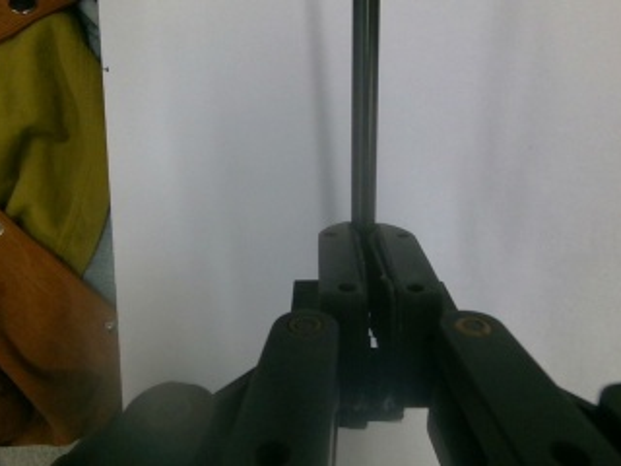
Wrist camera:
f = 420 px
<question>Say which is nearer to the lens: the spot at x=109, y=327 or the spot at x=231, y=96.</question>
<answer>The spot at x=231, y=96</answer>
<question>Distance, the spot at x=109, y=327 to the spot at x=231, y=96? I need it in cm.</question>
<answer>~17.6cm</answer>
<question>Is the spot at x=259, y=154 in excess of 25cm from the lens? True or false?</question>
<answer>False</answer>
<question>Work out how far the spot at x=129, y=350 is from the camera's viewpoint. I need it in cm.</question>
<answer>~19.5cm</answer>
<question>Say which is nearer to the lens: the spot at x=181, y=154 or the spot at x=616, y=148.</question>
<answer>The spot at x=616, y=148</answer>
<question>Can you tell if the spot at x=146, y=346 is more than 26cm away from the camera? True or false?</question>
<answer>False</answer>
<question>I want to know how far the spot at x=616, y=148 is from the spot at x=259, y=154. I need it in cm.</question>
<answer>~14.1cm</answer>
